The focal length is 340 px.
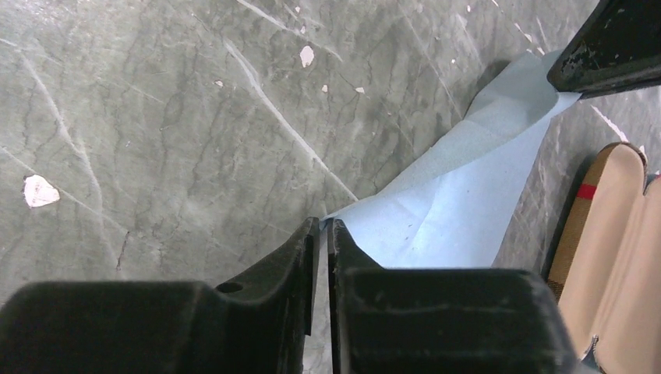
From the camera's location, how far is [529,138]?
21.1 cm

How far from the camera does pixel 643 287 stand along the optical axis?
23.9cm

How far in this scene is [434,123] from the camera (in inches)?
6.95

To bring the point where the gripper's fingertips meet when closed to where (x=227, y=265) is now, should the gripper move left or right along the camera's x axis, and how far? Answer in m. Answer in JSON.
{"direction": "left", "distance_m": 0.040}

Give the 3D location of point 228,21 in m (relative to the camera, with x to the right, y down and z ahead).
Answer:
(-0.041, -0.062, 0.127)

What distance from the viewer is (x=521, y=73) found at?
0.162 meters

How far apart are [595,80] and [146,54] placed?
0.160m

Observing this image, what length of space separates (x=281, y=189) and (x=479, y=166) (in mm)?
118

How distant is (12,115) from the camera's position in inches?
4.10

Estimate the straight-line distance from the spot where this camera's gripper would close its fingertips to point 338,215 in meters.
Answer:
0.012

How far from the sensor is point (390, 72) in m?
0.161

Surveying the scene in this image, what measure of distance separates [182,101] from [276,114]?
1.41 inches

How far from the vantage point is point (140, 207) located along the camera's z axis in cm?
12.3

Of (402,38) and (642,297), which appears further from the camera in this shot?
(642,297)

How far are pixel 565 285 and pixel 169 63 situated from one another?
25.7cm

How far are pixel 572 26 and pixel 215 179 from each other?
0.238m

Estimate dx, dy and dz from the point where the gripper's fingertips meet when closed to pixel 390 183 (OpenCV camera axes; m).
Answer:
(0.032, -0.020, 0.020)

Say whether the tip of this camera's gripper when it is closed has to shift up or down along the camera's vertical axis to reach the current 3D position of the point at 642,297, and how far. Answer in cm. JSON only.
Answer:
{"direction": "down", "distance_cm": 6.1}

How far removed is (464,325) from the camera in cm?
3.1

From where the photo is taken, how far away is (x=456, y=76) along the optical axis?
0.179m

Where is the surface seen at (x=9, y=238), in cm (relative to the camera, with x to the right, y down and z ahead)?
(-10.5, 1.7, 10.8)

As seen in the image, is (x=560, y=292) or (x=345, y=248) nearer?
(x=345, y=248)

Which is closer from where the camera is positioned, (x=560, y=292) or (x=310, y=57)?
(x=310, y=57)

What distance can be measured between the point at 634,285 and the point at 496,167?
0.152 metres

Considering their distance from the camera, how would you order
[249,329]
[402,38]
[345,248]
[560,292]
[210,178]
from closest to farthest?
[249,329] → [345,248] → [210,178] → [402,38] → [560,292]

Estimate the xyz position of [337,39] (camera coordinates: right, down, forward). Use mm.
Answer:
(1, -64, 147)

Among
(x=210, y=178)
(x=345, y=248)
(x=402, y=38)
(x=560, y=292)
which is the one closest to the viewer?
(x=345, y=248)
